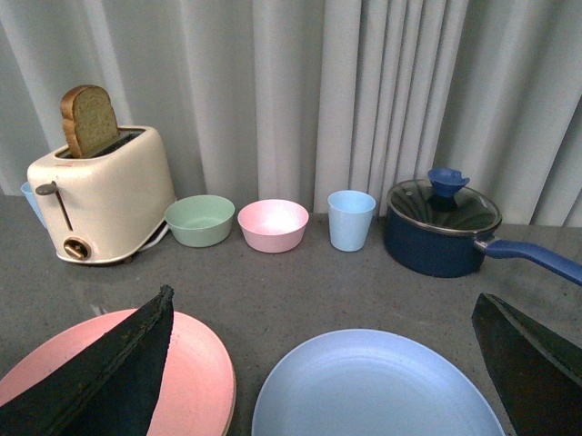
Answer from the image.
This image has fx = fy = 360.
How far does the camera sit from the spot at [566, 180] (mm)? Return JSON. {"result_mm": 628}
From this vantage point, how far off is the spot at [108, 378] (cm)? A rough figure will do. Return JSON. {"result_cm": 7}
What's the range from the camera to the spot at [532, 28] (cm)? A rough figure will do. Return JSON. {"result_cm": 51}
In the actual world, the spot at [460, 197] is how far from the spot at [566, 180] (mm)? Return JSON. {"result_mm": 216}
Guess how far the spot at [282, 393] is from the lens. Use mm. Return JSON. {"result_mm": 359}
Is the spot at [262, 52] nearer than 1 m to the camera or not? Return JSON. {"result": true}
